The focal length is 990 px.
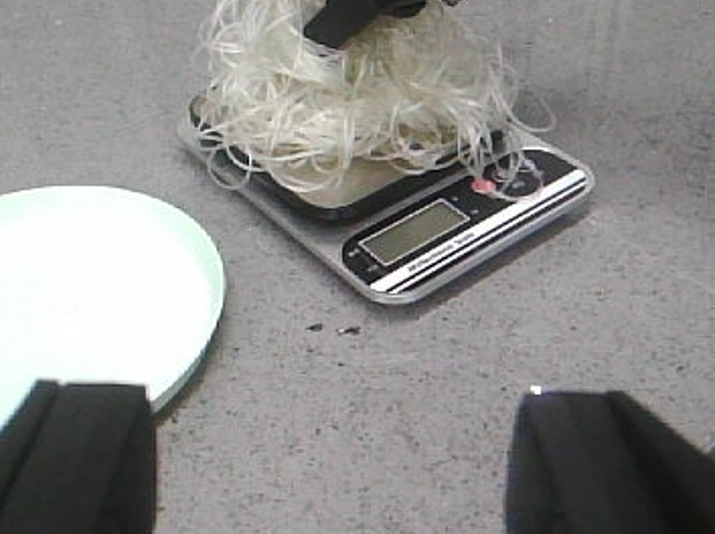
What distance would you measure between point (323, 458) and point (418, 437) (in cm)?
4.0

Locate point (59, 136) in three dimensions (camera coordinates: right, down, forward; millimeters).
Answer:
(-182, -80, 603)

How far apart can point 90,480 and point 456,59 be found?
44.2cm

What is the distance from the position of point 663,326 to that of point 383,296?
128 millimetres

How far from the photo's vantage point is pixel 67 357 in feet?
1.473

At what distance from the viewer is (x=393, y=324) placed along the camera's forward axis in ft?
1.526

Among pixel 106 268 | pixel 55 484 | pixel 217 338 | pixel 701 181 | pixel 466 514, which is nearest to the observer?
pixel 55 484

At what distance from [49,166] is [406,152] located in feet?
0.712

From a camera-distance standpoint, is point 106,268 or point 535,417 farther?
point 106,268

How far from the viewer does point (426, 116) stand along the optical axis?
0.514 metres

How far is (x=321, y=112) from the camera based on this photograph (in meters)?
0.492

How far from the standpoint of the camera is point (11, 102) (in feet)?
2.094

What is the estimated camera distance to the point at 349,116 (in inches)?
19.40

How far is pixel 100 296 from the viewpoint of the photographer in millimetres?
480

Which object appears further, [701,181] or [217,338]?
[701,181]

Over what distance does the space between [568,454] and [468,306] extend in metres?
0.372

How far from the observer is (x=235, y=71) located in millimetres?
502

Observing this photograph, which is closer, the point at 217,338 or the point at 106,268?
the point at 217,338

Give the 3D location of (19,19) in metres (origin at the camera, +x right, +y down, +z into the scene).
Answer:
(-0.252, -0.185, 0.731)

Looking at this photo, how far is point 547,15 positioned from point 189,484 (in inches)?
17.47

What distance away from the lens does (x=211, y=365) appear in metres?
0.449

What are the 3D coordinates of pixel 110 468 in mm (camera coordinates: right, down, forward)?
(-24, 19, 96)

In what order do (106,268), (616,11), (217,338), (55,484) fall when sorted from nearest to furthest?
(55,484), (217,338), (106,268), (616,11)
